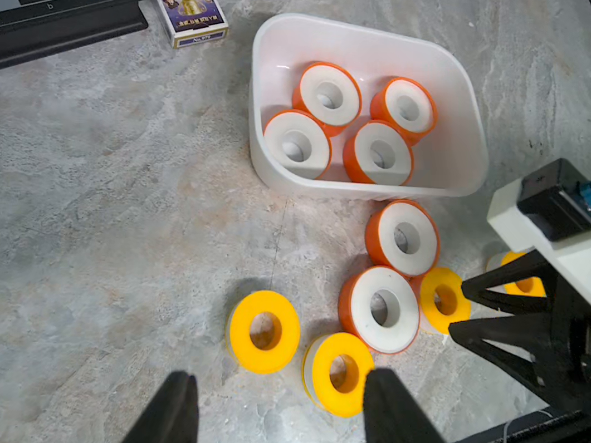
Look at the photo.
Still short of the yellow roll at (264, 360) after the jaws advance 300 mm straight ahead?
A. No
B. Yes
A.
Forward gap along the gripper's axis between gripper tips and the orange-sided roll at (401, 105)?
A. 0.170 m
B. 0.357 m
B.
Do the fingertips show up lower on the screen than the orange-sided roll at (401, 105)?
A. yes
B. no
A.
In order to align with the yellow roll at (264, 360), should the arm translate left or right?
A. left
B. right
A.
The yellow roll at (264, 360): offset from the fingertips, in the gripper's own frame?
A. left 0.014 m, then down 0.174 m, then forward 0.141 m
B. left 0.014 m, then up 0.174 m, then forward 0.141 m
A.
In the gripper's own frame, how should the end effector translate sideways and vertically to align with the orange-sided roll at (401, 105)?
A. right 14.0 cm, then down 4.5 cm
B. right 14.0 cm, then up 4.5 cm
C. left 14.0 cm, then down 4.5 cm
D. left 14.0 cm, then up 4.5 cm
A.
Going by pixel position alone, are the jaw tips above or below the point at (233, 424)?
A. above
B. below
A.
